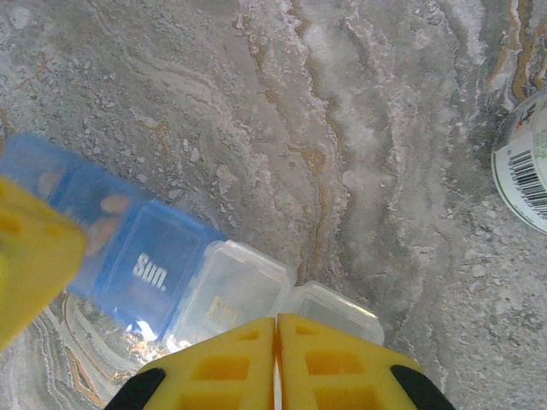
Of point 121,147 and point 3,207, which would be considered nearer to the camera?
point 3,207

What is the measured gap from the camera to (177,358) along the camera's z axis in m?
0.068

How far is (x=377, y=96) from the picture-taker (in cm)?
11.8

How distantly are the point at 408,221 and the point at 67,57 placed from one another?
157mm

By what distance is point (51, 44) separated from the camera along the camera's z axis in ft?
0.482

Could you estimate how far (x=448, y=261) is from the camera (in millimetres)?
110

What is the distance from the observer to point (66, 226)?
0.100 metres

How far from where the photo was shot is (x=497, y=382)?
104 millimetres

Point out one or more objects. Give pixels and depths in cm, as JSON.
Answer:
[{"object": "white bottle", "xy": [526, 171], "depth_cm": 8.7}]

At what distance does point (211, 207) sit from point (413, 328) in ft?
0.270

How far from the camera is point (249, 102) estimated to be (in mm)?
127

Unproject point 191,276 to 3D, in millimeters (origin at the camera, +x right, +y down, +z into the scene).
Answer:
(-25, 22, 102)

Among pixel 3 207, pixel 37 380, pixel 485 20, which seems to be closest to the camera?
pixel 3 207

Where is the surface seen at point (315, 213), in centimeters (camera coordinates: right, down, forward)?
(1.5, 0.3, 11.9)

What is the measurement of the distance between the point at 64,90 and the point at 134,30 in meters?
0.040

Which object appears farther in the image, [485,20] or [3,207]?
[485,20]

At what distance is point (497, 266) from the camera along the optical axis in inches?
4.21

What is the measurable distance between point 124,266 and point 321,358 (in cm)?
6.9
